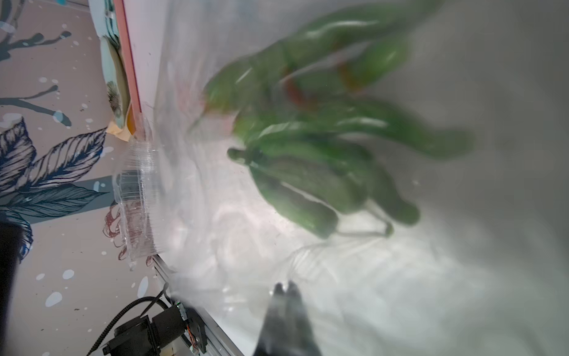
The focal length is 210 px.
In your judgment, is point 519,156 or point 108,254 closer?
point 519,156

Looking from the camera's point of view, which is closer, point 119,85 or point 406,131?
point 406,131

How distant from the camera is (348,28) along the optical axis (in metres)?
0.100

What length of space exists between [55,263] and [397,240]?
840 millimetres

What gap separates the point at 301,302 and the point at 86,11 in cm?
88.0

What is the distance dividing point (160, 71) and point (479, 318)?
16.58 inches

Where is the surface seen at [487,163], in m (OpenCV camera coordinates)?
(0.082, -0.005, 0.082)

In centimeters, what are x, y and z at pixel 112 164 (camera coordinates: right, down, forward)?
(-52.4, -3.8, 63.0)

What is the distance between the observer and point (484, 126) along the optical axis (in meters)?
0.080

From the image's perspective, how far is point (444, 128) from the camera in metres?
0.089

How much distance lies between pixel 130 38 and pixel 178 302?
52.8cm

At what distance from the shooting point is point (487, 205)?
0.280 ft

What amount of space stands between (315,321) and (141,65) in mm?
476

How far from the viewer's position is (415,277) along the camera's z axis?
0.109m

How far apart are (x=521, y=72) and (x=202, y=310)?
48.3cm

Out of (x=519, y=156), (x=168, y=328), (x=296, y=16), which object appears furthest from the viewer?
(x=168, y=328)

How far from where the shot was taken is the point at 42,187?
541mm

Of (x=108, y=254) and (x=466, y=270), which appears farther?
(x=108, y=254)

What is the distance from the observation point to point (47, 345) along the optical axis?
564 millimetres

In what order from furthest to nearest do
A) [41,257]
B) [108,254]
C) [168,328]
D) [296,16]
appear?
[108,254], [41,257], [168,328], [296,16]

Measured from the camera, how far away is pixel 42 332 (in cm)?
55.7

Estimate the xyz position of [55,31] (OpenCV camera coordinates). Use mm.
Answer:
(-604, -361, 543)

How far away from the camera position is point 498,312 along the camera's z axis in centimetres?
9.0
